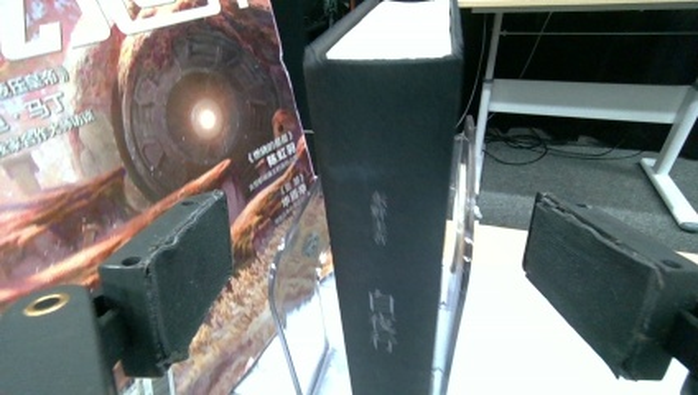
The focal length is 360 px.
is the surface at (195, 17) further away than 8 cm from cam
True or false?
True.
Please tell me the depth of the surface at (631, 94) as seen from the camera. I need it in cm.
About 144.7 cm.
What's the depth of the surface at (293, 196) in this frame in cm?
About 26.3 cm.
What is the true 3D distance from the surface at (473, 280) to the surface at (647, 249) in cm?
About 24.3 cm.
